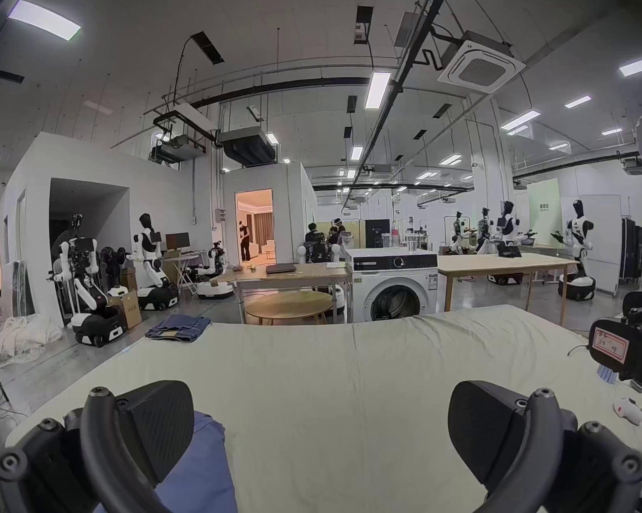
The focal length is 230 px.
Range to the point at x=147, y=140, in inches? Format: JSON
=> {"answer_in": 167.6}
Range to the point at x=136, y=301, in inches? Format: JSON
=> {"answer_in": 93.2}
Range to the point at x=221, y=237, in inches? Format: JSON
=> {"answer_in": 236.6}
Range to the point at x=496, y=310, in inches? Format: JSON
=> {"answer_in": 37.6}
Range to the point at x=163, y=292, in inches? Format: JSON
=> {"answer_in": 116.5}
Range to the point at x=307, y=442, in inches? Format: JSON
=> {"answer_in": 14.5}
